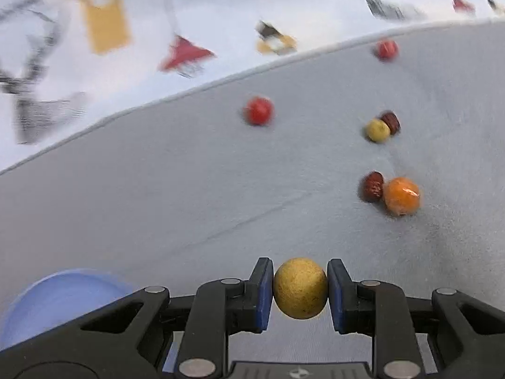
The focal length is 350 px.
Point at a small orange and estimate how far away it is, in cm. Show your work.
Position in the image: (401, 194)
Edge pixels: (398, 177), (405, 214)
Apparent size = sqrt((405 - 398)^2 + (214 - 177)^2) = 38 px
Real size ≈ 3.8 cm
Depth = focal length * real size / apparent size = 350 * 3.8 / 38 = 35.0 cm
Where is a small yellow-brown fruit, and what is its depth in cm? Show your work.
Position in the image: (300, 283)
Edge pixels: (300, 257), (300, 319)
Apparent size = 319 - 257 = 62 px
Real size ≈ 2.4 cm
Depth = focal length * real size / apparent size = 350 * 2.4 / 62 = 13.5 cm
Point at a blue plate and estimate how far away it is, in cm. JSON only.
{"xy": [61, 298], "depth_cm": 25.0}
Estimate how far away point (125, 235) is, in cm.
30.9
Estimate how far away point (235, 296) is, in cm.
10.2
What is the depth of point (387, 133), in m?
0.398
